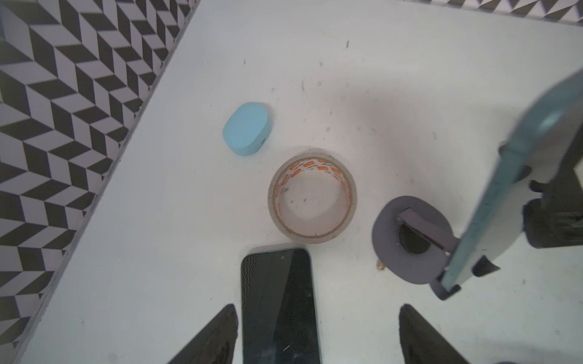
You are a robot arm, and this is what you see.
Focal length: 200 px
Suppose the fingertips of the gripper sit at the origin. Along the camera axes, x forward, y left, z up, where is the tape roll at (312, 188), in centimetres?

(14.1, -0.1, 6.1)

